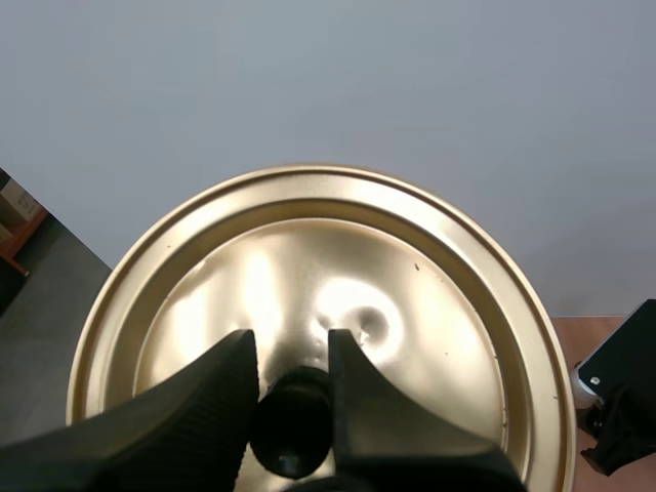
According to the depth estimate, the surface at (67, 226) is 0.503 metres from the camera.
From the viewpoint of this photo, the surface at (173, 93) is 0.350 metres away.
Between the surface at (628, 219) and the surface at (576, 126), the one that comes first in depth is the surface at (576, 126).
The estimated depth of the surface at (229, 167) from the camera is 0.406 metres.
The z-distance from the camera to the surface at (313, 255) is 0.155 metres.
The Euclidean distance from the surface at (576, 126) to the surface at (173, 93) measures 0.350 metres.
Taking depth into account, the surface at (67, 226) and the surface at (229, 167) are 0.258 metres apart.
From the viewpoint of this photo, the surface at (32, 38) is 0.325 metres away.
